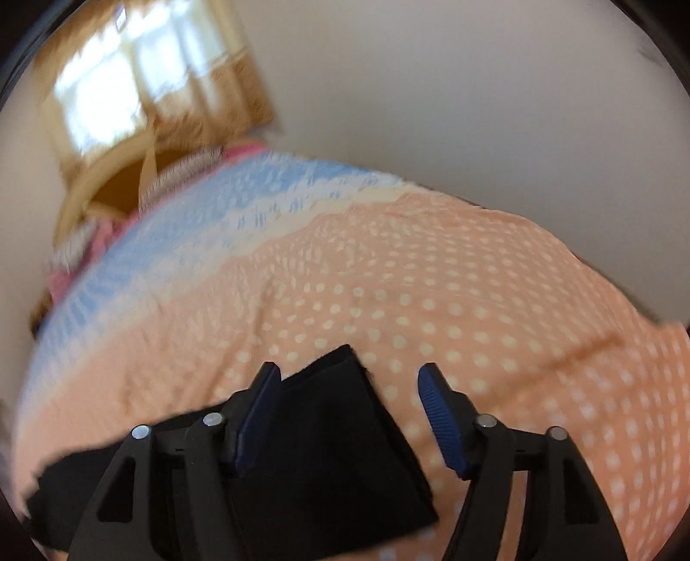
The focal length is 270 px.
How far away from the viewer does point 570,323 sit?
7.71 inches

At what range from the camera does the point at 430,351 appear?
215mm

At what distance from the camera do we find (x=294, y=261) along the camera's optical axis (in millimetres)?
362

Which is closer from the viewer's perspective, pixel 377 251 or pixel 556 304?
pixel 556 304

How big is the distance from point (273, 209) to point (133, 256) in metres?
0.580

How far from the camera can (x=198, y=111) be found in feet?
4.336

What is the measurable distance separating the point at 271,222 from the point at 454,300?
372 millimetres

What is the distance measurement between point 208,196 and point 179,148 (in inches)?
44.18

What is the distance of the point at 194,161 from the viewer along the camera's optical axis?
1.302 meters

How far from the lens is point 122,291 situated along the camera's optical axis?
1.681 feet

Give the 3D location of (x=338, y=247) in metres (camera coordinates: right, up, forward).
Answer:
(-0.011, 0.065, 0.358)

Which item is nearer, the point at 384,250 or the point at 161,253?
the point at 384,250

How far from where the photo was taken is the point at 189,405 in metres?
0.227

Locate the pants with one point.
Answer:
(327, 452)

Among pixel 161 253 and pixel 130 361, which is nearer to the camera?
pixel 130 361

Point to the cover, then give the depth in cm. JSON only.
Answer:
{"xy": [495, 311], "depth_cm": 22.9}

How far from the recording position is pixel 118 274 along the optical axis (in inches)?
24.09

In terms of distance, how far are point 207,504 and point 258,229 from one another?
1.603 ft

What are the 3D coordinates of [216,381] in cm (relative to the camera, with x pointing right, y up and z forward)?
(-13.6, -8.9, 24.4)
